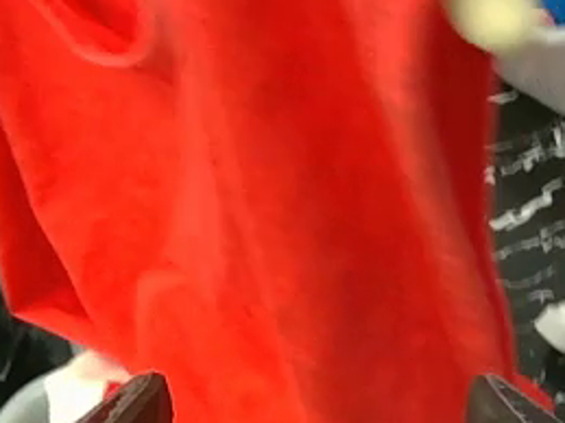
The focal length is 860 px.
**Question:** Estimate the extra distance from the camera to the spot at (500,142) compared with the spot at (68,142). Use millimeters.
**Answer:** The spot at (500,142) sits 371 mm further back.

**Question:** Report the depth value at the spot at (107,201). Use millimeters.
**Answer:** Maybe 346 mm.

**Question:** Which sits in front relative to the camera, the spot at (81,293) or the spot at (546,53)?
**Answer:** The spot at (81,293) sits closer.

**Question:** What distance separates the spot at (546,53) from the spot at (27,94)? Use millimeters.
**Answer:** They're about 433 mm apart.

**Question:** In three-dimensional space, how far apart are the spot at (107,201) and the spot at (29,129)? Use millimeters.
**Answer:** approx 40 mm

